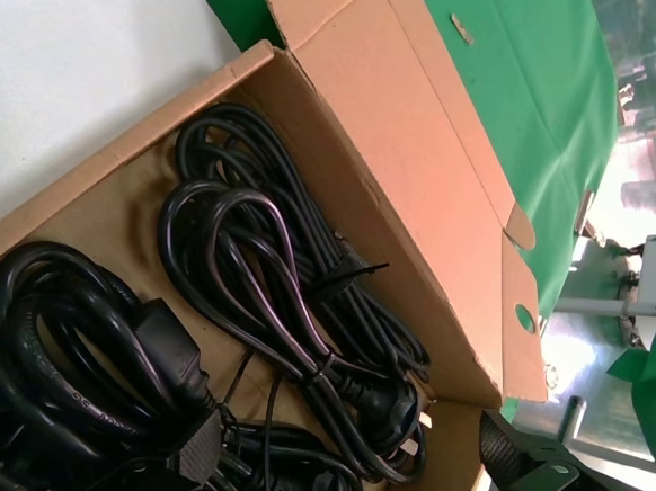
Q1. Determine the distance from the spot at (349,260) to the spot at (513,105). I need it in cm. No need to be exact.
A1. 31

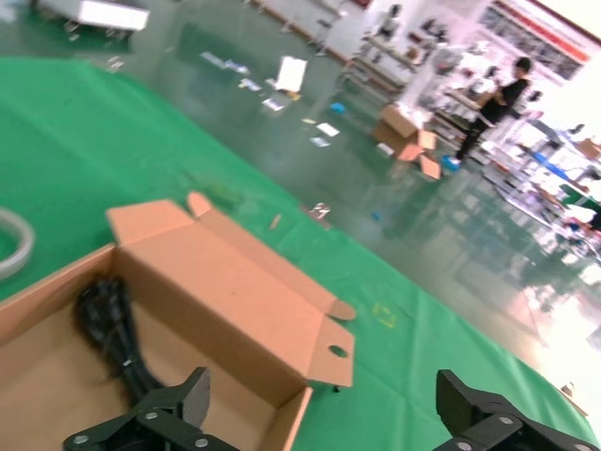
Q2. Determine the distance from the spot at (255,423) to the spot at (522,288). I need it in cm. No need to be exact.
A2. 360

